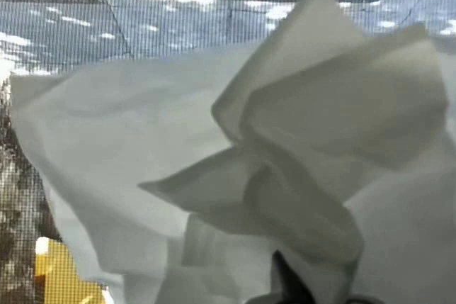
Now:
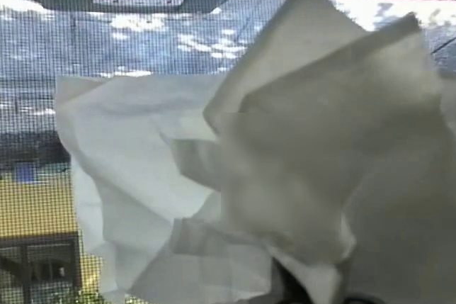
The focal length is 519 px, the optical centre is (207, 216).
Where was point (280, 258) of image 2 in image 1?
moved
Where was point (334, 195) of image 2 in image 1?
moved
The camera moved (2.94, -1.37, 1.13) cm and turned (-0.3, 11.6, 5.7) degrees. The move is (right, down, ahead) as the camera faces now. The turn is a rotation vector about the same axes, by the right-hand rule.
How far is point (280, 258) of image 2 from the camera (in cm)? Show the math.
In image 1: it moved, so can't triangulate
Depth: about 15.1 cm
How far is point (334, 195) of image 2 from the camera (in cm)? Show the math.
In image 1: it moved, so can't triangulate
Depth: about 14.7 cm
